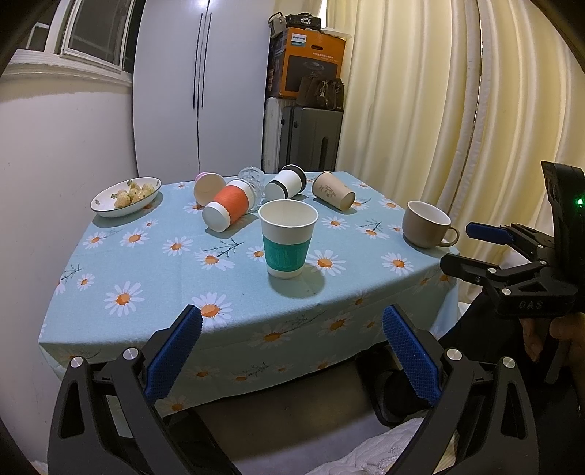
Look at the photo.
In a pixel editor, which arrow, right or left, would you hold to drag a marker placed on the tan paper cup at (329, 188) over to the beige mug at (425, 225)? Right.
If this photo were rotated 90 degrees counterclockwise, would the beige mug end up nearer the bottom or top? Top.
